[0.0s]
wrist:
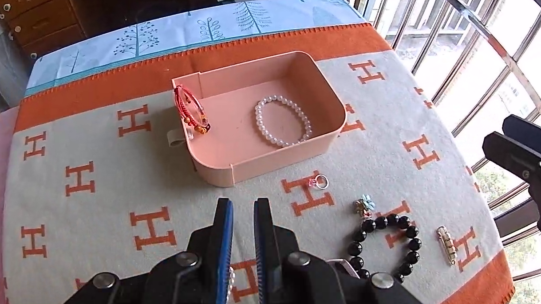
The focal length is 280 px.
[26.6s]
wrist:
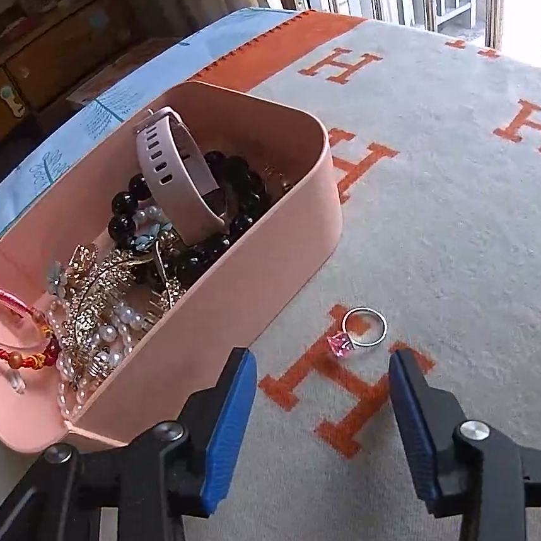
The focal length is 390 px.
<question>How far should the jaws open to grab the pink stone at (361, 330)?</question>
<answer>I'd estimate 0.022 m.</answer>
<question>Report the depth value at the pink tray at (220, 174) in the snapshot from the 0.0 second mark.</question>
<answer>Looks like 0.266 m.</answer>
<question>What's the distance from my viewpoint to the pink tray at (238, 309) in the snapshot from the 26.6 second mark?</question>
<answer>Looks like 0.131 m.</answer>
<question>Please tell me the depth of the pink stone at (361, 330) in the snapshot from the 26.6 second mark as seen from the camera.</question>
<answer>I'd say 0.145 m.</answer>
